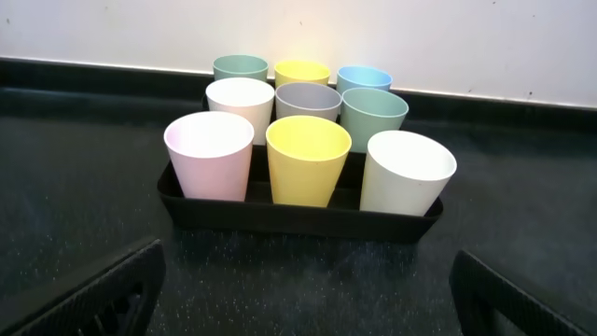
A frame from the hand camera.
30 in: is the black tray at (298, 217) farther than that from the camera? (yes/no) no
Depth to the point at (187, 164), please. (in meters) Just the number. 0.248
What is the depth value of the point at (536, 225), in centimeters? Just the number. 33.5
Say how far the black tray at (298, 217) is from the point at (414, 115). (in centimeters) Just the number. 34.0
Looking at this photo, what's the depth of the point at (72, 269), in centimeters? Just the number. 24.5
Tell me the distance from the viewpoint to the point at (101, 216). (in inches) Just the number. 11.5
